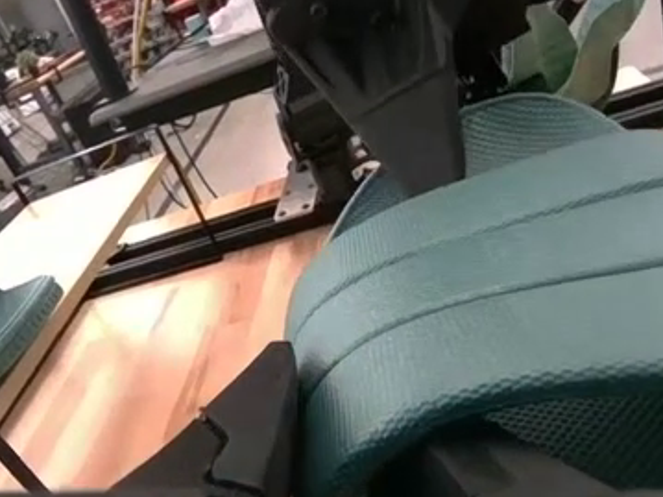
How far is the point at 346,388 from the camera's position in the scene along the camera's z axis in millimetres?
84

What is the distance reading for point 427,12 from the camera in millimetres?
166

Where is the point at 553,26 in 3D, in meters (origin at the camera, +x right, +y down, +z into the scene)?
(0.138, -0.139, 0.395)

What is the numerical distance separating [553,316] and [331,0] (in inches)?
4.95

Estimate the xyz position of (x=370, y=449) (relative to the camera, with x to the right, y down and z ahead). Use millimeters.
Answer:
(5, 25, 75)

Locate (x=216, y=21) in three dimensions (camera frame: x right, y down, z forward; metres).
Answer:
(-0.224, -0.440, 1.151)

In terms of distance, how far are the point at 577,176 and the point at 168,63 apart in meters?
1.176

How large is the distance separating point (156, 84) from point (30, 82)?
3.881 metres

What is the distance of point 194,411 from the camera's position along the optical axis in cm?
49.8

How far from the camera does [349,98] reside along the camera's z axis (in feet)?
0.566

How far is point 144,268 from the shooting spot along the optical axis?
2.470 ft

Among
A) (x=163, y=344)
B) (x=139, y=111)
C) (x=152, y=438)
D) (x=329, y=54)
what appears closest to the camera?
(x=329, y=54)

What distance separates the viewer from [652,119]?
0.619m

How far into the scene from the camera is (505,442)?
0.230ft

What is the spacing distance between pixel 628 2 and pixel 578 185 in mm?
344

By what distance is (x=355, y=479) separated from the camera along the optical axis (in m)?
0.077

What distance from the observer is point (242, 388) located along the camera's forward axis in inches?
3.27

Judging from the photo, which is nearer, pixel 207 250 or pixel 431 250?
pixel 431 250

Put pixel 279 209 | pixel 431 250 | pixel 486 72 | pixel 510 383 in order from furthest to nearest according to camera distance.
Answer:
1. pixel 279 209
2. pixel 486 72
3. pixel 431 250
4. pixel 510 383

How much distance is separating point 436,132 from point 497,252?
0.069 metres

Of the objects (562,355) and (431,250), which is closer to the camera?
(562,355)

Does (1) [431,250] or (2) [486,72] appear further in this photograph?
(2) [486,72]

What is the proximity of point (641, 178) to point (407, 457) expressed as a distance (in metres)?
0.057
